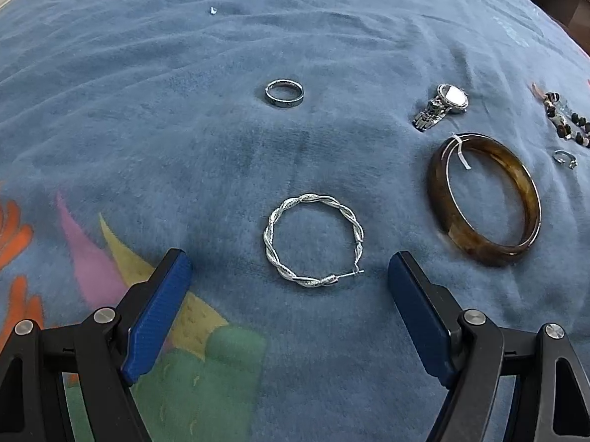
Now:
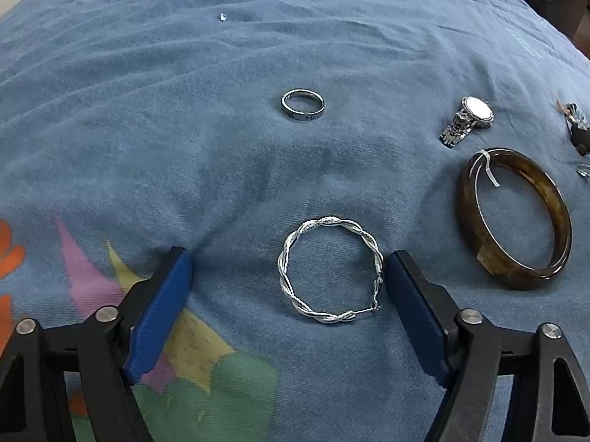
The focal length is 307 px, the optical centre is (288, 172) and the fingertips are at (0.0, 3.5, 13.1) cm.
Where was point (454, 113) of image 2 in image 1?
[428, 100]
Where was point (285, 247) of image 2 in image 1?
[270, 222]
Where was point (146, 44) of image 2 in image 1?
[142, 38]
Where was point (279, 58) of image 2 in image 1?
[264, 52]
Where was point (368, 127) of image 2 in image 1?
[343, 113]
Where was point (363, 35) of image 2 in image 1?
[345, 26]
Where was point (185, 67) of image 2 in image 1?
[178, 62]
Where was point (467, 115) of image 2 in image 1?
[441, 101]
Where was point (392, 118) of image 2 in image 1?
[367, 104]
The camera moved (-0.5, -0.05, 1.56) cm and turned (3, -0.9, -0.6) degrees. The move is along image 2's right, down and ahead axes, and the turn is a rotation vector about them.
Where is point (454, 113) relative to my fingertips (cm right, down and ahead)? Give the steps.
Match in image 1: (428, 100)
Lens distortion: too large to triangulate
Depth by eye ~ 15.6 cm
Right of the camera ~ 9.6 cm
Down from the camera ~ -3.4 cm
From the fingertips = (right, down, depth) - fingertips = (9.6, -3.4, 15.6) - (0.0, 3.5, 13.1) = (9.6, -6.9, 2.5) cm
Is that point where the fingertips would close? no
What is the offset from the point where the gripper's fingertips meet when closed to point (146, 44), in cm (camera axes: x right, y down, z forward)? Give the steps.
Match in image 1: (142, 38)
Lens distortion: too large to triangulate
Depth by eye ~ 17.0 cm
Right of the camera ~ -9.1 cm
Down from the camera ~ -8.3 cm
From the fingertips = (right, down, depth) - fingertips = (-9.1, -8.3, 17.0) - (0.0, 3.5, 13.1) = (-9.1, -11.8, 3.9) cm
Is that point where the fingertips would close? no
